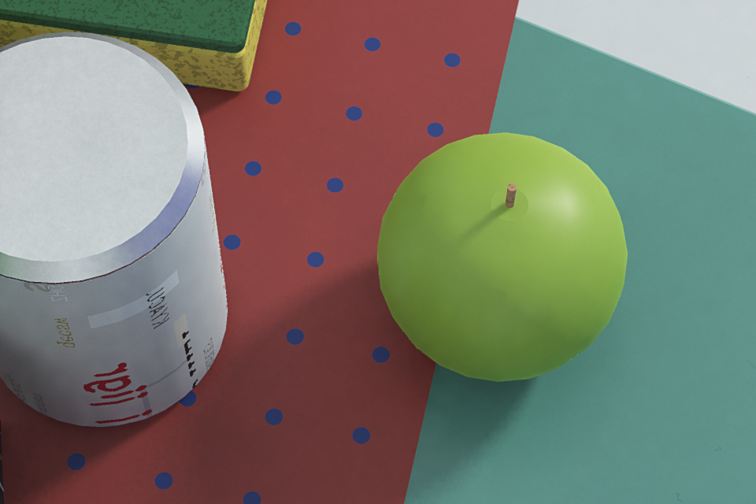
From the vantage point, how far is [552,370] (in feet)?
1.904

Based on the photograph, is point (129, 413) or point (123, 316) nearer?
point (123, 316)

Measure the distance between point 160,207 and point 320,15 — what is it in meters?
0.173

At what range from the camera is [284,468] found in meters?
0.588

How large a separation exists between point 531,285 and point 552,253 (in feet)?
0.035

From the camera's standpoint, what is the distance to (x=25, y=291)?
504 millimetres

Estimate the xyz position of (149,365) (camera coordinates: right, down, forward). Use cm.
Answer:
(-6.4, 3.2, 55.8)

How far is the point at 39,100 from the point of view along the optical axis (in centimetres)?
51.6

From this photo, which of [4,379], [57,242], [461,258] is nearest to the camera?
[57,242]

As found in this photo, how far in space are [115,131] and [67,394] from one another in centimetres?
9.2

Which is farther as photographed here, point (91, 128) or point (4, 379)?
point (4, 379)

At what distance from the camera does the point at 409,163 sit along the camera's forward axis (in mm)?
634

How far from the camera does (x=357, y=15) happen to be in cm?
65.8

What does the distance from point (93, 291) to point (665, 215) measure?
0.673 feet

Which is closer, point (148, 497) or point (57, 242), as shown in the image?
point (57, 242)

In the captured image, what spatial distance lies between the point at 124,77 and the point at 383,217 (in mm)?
98

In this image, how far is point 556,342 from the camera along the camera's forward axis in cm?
55.9

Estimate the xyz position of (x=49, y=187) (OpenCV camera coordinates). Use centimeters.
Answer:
(-8.4, -1.6, 50.5)

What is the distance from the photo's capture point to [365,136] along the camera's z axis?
2.093 ft

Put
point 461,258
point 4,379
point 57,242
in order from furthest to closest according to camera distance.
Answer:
1. point 4,379
2. point 461,258
3. point 57,242

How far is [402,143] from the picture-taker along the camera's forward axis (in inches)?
25.07

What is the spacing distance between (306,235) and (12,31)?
114mm

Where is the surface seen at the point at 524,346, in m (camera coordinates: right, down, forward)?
(0.041, 0.026, 0.556)
